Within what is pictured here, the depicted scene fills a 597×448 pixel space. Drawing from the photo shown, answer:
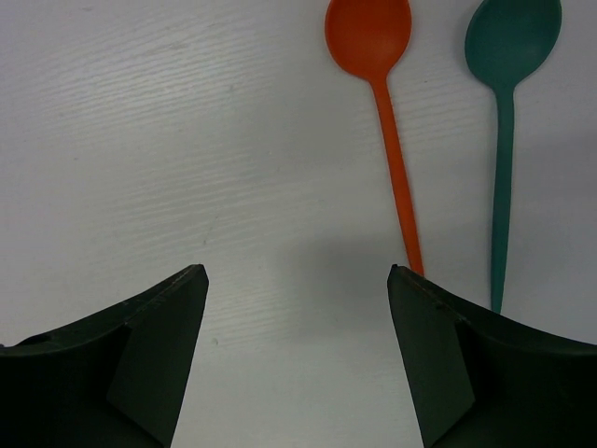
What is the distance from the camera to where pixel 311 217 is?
210 millimetres

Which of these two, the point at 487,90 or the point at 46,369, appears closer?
the point at 46,369

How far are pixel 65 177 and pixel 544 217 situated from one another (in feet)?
0.901

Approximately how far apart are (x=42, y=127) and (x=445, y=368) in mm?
239

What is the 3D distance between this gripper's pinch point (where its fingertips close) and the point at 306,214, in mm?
66

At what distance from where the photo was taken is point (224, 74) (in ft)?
0.638

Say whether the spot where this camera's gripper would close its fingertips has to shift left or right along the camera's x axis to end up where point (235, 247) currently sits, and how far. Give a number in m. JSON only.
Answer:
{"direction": "left", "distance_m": 0.036}

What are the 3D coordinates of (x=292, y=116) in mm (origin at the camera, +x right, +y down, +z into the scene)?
(-1, -57, 197)

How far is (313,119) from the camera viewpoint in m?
0.196

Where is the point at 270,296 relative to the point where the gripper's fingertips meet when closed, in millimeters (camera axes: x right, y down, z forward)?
(-15, 24, 76)

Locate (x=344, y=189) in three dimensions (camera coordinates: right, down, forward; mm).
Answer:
(27, -19, 204)

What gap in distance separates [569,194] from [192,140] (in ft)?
0.675

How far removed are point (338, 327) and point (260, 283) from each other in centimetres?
5.5

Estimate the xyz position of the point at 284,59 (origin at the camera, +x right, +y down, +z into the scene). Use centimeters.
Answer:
(-0.6, -8.5, 19.0)

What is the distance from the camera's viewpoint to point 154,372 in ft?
0.318

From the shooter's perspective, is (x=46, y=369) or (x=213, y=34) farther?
(x=213, y=34)

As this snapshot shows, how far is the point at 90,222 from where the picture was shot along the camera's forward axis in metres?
0.225

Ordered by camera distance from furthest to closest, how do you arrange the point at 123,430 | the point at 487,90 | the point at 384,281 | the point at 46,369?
the point at 384,281 > the point at 487,90 > the point at 123,430 > the point at 46,369

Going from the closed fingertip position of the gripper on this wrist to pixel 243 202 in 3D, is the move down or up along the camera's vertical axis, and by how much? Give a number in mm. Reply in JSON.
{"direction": "up", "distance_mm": 33}

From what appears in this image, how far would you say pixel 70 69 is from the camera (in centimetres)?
20.2

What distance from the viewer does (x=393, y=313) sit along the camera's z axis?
140mm

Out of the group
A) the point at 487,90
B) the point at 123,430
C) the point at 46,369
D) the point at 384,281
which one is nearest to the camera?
the point at 46,369

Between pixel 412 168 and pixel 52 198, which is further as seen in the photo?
pixel 52 198

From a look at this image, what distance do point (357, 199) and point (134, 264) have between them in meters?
0.143

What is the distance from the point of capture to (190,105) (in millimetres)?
200

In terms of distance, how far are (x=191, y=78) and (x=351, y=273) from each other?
0.140 metres

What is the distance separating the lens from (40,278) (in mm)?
239
